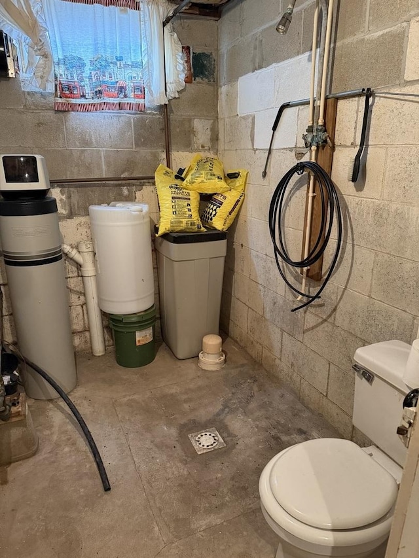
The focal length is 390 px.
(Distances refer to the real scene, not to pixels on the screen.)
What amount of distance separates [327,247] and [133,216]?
1.19 metres

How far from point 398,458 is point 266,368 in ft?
4.49

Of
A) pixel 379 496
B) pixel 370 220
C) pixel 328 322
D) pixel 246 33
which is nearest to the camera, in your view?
pixel 379 496

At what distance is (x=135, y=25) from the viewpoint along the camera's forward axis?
252 centimetres

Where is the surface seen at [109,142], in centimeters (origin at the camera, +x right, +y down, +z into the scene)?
(-69, -94, 267)

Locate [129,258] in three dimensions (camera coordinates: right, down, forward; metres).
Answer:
(-0.52, -0.14, 2.52)

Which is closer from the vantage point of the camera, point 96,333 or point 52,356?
point 52,356

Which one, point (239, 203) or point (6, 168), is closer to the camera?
point (6, 168)

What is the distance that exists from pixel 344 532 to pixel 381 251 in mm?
1092

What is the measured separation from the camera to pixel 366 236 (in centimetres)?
178

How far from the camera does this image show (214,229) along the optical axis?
275 cm

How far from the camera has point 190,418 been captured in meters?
2.26

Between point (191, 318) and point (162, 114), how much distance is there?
57.7 inches

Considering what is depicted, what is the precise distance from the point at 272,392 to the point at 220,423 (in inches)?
17.6

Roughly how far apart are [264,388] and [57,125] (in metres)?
2.16

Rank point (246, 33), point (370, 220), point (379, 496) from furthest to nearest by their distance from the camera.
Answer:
point (246, 33), point (370, 220), point (379, 496)

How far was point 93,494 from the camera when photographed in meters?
1.76

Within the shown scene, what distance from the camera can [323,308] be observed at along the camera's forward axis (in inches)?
82.7

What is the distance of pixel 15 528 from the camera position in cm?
160

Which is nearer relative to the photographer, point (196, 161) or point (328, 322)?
point (328, 322)

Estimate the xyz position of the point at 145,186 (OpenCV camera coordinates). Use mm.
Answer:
(-470, -673, 2848)

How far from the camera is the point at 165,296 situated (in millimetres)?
2895

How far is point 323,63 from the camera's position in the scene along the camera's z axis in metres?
1.80
